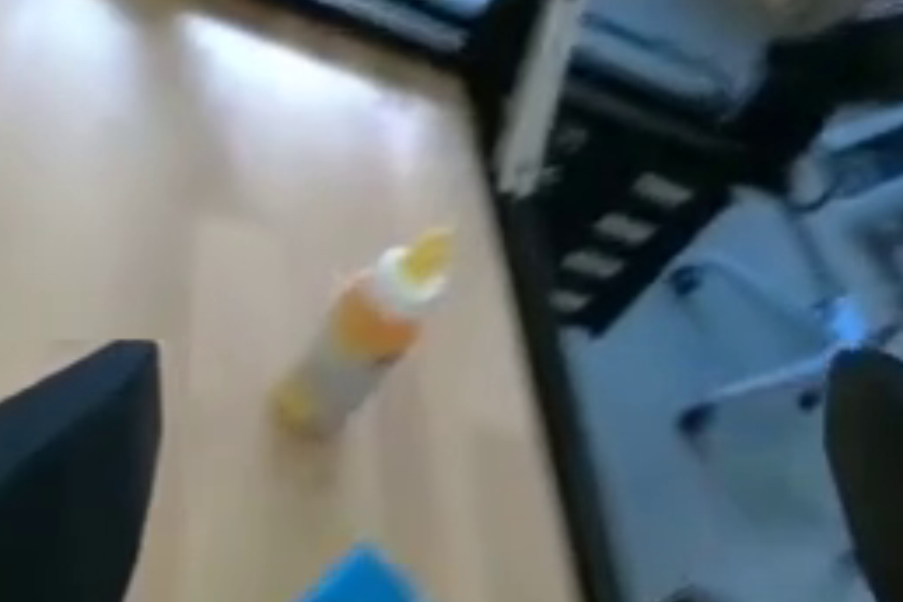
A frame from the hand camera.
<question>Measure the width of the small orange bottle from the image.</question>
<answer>About 3.4 cm.</answer>
